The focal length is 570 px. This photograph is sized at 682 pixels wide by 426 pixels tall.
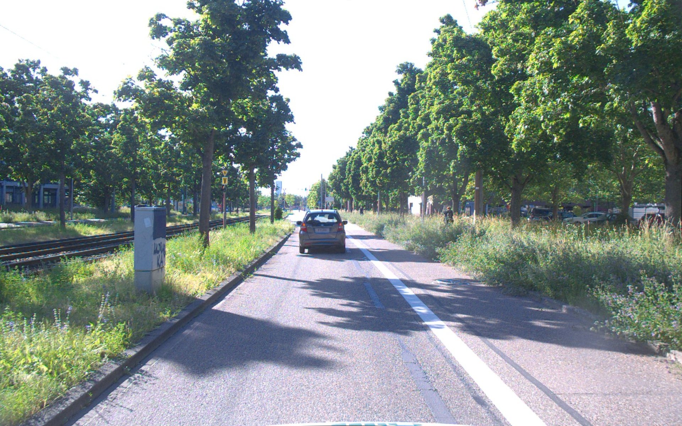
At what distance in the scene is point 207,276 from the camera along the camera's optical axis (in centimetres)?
1106

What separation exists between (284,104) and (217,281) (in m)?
15.3

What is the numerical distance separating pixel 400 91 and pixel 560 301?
43.2 meters

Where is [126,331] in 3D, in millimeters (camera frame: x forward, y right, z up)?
(5810, -2226, -1180)

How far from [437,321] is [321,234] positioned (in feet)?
38.6

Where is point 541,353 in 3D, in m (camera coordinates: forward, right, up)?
(6.29, 2.14, -1.50)

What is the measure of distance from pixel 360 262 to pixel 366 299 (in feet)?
24.0

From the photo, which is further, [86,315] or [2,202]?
[2,202]

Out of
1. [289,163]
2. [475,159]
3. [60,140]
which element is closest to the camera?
[475,159]

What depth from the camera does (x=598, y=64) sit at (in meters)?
13.5

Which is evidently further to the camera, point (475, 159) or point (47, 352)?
point (475, 159)

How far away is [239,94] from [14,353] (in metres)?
11.4

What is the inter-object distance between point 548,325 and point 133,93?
9887mm

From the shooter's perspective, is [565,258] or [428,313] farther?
[565,258]

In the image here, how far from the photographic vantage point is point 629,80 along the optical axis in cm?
1253

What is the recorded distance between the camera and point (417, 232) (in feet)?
78.0

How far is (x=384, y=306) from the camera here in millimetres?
9351

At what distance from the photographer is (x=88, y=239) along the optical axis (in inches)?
1184

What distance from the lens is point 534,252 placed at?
11280 millimetres

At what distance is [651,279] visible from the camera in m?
6.35

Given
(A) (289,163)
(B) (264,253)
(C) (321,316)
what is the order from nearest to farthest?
1. (C) (321,316)
2. (B) (264,253)
3. (A) (289,163)

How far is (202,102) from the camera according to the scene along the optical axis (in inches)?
528

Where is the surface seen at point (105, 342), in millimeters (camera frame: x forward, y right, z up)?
(5727, -2409, -1268)
